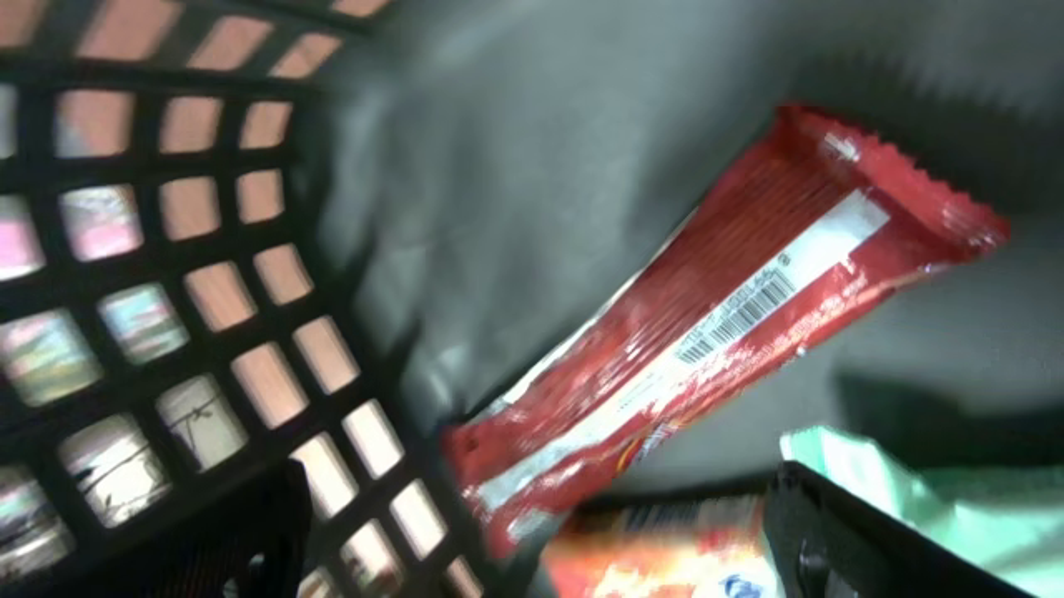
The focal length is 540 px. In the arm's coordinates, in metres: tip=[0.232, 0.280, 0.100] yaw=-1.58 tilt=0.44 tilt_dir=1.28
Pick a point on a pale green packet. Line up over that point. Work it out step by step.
Pale green packet: at (931, 482)
Where the gripper would land: (613, 371)
Error right in the image ≈ 0.075 m
Error up in the image ≈ -0.017 m
Image right, in the arm's axes = (cos(yaw), sin(yaw)) = (cos(-1.58), sin(-1.58)) = (-0.009, -1.000)
Image up, in the arm's axes = (-sin(yaw), cos(yaw)) = (1.000, -0.009)
Move = error right * image right + error up * image up = 0.075 * (-0.009, -1.000) + (-0.017) * (1.000, -0.009) = (-0.018, -0.075) m
New position = tip + move = (0.232, 0.280) + (-0.018, -0.075) = (0.214, 0.205) m
Distance to move = sqrt((-0.018)^2 + (-0.075)^2) = 0.077 m
Lined up before moving (within 0.02 m)? 0.077 >= 0.02, so no
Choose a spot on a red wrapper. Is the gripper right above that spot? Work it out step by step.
Red wrapper: at (730, 316)
Where the gripper would land: (613, 371)
Error right in the image ≈ 0.027 m
Error up in the image ≈ 0.019 m
Image right, in the arm's axes = (cos(yaw), sin(yaw)) = (cos(-1.58), sin(-1.58)) = (-0.009, -1.000)
Image up, in the arm's axes = (-sin(yaw), cos(yaw)) = (1.000, -0.009)
Move = error right * image right + error up * image up = 0.027 * (-0.009, -1.000) + 0.019 * (1.000, -0.009) = (0.019, -0.027) m
New position = tip + move = (0.232, 0.280) + (0.019, -0.027) = (0.251, 0.253) m
Distance to move = sqrt(0.019^2 + (-0.027)^2) = 0.033 m
Lined up (within 0.02 m)? 0.033 >= 0.02, so no
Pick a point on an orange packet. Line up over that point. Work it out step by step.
Orange packet: at (667, 557)
Where the gripper would land: (613, 371)
Error right in the image ≈ 0.019 m
Error up in the image ≈ -0.058 m
Image right, in the arm's axes = (cos(yaw), sin(yaw)) = (cos(-1.58), sin(-1.58)) = (-0.009, -1.000)
Image up, in the arm's axes = (-sin(yaw), cos(yaw)) = (1.000, -0.009)
Move = error right * image right + error up * image up = 0.019 * (-0.009, -1.000) + (-0.058) * (1.000, -0.009) = (-0.058, -0.018) m
New position = tip + move = (0.232, 0.280) + (-0.058, -0.018) = (0.174, 0.262) m
Distance to move = sqrt((-0.058)^2 + (-0.018)^2) = 0.061 m
Lined up before moving (within 0.02 m)? 0.061 >= 0.02, so no
